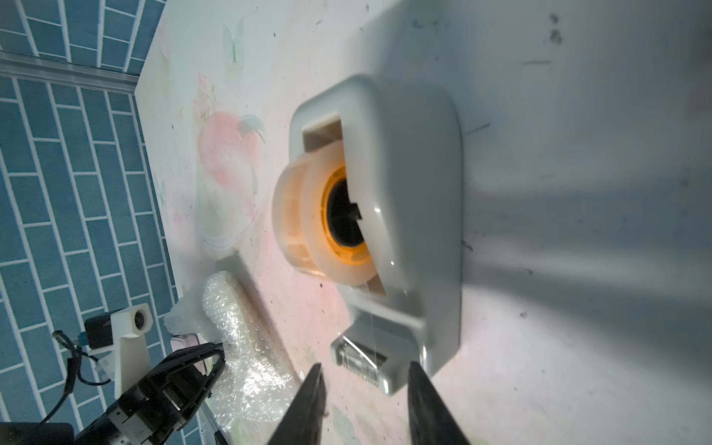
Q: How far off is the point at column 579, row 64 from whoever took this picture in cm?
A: roughly 8 centimetres
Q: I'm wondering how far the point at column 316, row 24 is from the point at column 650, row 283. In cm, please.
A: roughly 19 centimetres
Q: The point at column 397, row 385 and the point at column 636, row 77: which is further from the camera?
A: the point at column 397, row 385
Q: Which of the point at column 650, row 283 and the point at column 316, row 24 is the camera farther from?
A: the point at column 316, row 24
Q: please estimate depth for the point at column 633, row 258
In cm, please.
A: roughly 8 centimetres
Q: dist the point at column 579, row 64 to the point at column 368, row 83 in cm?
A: roughly 7 centimetres
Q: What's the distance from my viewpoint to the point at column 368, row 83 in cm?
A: roughly 8 centimetres
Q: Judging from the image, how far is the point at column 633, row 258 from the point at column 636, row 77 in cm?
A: roughly 5 centimetres
